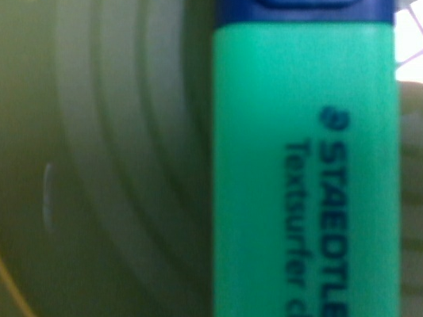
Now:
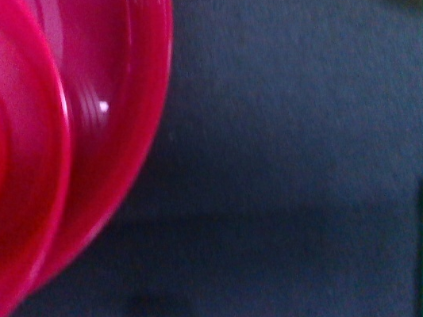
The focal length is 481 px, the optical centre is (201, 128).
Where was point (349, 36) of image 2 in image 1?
out of view
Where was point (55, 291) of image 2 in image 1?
out of view
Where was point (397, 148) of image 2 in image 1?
out of view
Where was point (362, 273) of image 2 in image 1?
out of view
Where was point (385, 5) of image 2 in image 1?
out of view
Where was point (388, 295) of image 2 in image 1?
out of view
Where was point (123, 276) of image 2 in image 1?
out of view
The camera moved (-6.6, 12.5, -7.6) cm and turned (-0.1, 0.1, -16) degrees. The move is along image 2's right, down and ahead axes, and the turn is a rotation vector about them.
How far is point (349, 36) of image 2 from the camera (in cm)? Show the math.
In image 1: out of view, so can't triangulate
Estimated depth ≈ 15.4 cm
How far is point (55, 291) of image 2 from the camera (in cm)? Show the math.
In image 1: out of view, so can't triangulate
Estimated depth ≈ 15.6 cm
